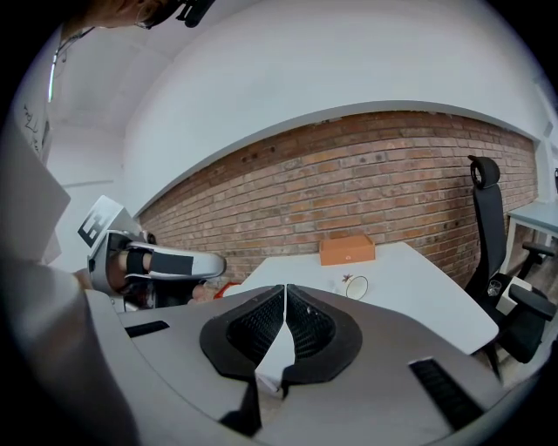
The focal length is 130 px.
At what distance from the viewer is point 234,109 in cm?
55.7

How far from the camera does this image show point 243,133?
573 mm

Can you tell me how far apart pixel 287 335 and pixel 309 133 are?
0.834 metres

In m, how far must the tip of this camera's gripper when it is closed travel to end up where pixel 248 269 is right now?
0.877

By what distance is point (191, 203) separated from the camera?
968mm

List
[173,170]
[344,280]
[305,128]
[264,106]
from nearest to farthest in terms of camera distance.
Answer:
1. [344,280]
2. [264,106]
3. [305,128]
4. [173,170]

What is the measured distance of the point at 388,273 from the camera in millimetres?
380

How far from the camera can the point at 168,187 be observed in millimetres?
919

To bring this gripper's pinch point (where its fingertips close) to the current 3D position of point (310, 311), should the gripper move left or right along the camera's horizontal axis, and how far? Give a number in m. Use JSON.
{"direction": "right", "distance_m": 0.024}

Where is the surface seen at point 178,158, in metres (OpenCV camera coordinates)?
(-0.763, -0.449, 0.748)

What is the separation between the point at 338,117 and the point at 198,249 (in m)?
1.382

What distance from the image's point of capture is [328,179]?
0.631 m

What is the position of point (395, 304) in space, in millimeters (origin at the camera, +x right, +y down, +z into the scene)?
(300, 225, 254)

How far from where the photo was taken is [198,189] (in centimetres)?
91.5

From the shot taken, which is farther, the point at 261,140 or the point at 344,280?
the point at 261,140

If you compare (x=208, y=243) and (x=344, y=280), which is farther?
(x=208, y=243)

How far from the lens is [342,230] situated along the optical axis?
65.4cm

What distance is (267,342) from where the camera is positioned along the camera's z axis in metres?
0.077

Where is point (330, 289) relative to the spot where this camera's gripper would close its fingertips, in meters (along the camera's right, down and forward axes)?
(0.167, 0.182, 0.298)

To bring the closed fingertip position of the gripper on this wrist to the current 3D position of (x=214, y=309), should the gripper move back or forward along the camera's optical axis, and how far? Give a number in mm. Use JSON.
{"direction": "back", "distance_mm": 41}

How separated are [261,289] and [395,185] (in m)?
0.755

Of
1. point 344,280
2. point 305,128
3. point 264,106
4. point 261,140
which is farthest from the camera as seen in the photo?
point 261,140

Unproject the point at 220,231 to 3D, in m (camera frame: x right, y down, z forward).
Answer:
(-0.468, 0.076, 0.908)

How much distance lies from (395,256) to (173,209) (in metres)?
1.726

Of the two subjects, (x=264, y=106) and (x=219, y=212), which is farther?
(x=219, y=212)

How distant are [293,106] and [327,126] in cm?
20.9

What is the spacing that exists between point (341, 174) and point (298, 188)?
230 millimetres
